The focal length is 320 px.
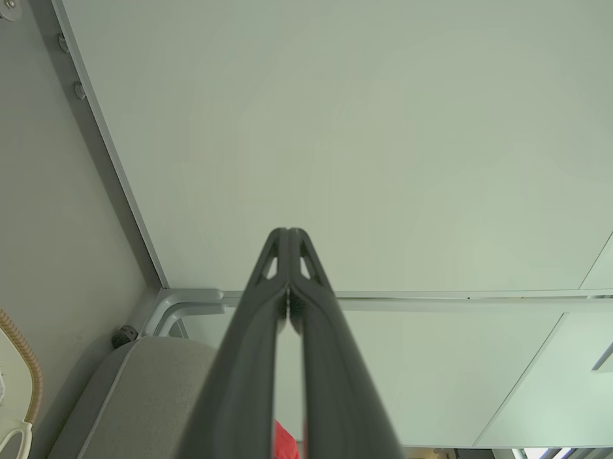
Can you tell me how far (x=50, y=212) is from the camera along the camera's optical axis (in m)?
0.567

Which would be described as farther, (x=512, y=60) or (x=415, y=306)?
(x=415, y=306)

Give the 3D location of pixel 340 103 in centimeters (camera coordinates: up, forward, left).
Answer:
(23.9, 60.1, -6.5)

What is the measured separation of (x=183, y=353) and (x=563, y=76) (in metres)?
0.908

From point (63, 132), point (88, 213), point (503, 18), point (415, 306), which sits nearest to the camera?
point (503, 18)

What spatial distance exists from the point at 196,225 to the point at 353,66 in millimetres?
498

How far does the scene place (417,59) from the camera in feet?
1.796

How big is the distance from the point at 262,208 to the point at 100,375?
515mm

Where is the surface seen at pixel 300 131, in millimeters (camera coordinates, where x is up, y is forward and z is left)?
(198, 633, 11)

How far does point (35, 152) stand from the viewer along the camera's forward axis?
53.1 centimetres

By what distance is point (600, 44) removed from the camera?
0.518 metres

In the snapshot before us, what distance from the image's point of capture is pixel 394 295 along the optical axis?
0.896 meters

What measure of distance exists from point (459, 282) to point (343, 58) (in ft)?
2.038

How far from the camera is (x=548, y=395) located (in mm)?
1126

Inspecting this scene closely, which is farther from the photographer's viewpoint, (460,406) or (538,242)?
(460,406)

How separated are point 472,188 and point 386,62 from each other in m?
0.317

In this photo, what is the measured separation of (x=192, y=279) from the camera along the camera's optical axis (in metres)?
0.875

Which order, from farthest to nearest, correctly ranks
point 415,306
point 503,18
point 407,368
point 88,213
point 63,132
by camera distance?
point 407,368 → point 415,306 → point 88,213 → point 63,132 → point 503,18

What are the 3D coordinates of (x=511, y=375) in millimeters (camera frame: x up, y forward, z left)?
(-472, 1067, -659)

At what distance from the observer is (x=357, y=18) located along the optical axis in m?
0.518

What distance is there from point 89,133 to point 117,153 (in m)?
0.095

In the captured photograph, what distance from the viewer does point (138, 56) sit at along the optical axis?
54.5cm
